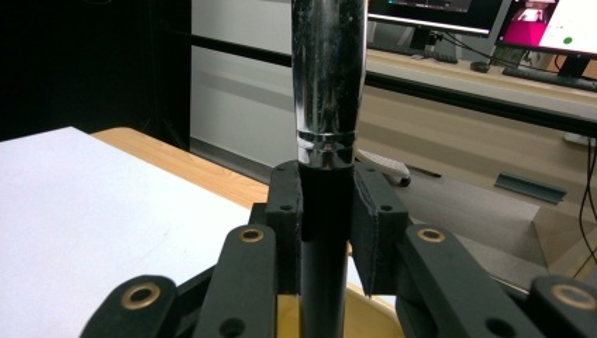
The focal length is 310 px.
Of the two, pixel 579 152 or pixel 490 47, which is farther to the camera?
pixel 490 47

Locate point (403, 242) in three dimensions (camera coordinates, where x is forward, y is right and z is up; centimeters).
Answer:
(7.0, 2.4, -1.7)

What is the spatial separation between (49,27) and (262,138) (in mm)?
950

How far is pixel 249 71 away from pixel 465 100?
1.035 m

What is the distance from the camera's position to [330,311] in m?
0.093

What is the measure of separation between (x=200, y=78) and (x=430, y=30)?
1244mm

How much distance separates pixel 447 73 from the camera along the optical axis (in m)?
1.114

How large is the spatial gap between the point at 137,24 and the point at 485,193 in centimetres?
204.4

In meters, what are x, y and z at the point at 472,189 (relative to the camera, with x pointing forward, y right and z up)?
(1.894, 1.084, -0.130)

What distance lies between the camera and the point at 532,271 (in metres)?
1.282

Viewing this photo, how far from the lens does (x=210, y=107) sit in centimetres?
176.4

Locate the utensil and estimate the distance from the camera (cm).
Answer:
[328,85], 7.2 cm

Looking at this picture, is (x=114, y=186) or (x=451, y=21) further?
(x=451, y=21)

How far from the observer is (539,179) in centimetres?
110.4

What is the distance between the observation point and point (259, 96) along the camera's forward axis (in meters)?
1.568

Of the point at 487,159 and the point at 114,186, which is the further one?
the point at 487,159

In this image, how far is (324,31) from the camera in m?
0.071

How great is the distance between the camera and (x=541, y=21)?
1225 millimetres
